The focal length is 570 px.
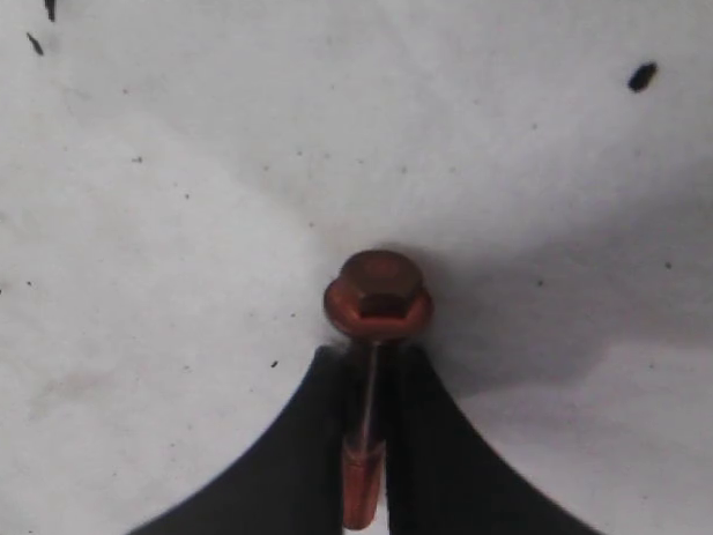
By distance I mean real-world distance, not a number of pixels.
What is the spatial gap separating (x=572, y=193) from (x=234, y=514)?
69mm

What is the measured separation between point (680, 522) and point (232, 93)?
0.120 metres

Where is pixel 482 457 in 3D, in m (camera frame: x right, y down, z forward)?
(0.018, 0.027, 0.082)

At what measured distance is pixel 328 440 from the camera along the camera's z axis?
0.284 feet

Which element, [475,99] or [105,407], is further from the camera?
[105,407]

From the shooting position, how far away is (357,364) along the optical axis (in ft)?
0.372

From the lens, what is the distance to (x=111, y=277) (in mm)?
134

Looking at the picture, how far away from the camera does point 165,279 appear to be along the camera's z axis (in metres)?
0.129

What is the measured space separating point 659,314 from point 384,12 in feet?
0.224

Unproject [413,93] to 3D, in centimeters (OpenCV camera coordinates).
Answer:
(0.9, -2.9, 9.4)

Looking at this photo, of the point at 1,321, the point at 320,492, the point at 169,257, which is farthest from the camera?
the point at 1,321

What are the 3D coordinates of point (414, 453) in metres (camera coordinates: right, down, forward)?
(0.009, 0.030, 0.092)

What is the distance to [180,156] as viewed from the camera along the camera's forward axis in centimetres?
11.3

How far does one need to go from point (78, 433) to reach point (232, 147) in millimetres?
105

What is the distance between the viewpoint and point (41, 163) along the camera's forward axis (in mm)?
126

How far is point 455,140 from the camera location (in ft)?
0.311

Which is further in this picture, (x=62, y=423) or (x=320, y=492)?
(x=62, y=423)

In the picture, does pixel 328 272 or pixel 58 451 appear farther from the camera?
pixel 58 451

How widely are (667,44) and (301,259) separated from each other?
73 millimetres

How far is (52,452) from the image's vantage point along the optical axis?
0.568ft

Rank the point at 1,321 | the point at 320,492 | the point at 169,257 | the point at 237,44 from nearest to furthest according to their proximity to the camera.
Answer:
the point at 320,492
the point at 237,44
the point at 169,257
the point at 1,321

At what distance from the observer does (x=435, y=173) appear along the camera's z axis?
99 millimetres

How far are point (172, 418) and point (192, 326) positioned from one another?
32 mm
